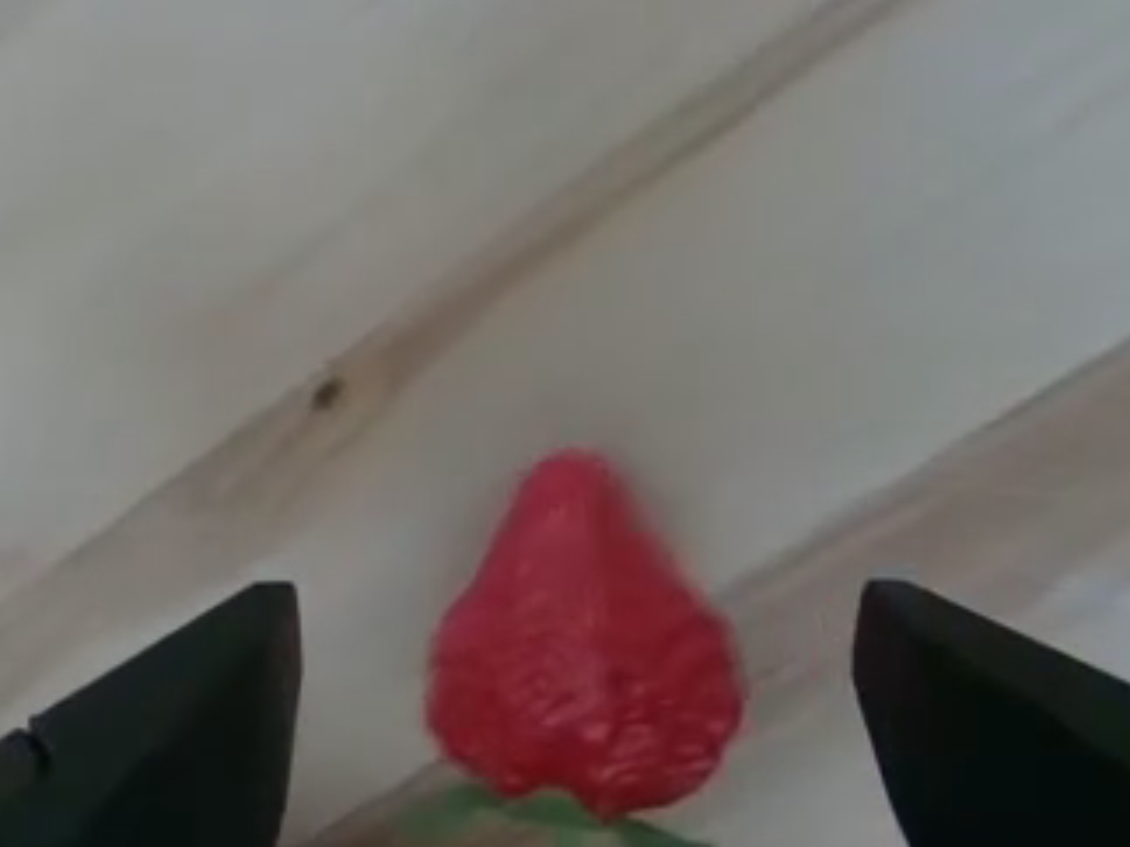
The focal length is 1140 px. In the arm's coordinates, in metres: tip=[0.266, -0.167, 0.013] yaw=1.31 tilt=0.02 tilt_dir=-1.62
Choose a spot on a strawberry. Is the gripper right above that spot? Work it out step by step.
Strawberry: pixel (578, 645)
Going straight down, the gripper lands at: (589, 642)
Error right in the picture ≈ -0.001 m
Error up in the picture ≈ 0.002 m
Picture right, in the arm's axes = (cos(yaw), sin(yaw)) = (cos(1.31), sin(1.31)) = (0.258, 0.966)
Picture up, in the arm's axes = (-sin(yaw), cos(yaw)) = (-0.966, 0.258)
Move = error right * picture right + error up * picture up = -0.001 * (0.258, 0.966) + 0.002 * (-0.966, 0.258) = (-0.002, 0.000) m
Target = tip + move = (0.266, -0.167) + (-0.002, 0.000) = (0.264, -0.167) m
Length of the move = sqrt((-0.002)^2 + 0.000^2) = 0.002 m
Lined up (within 0.02 m)? 0.002 < 0.02, so yes
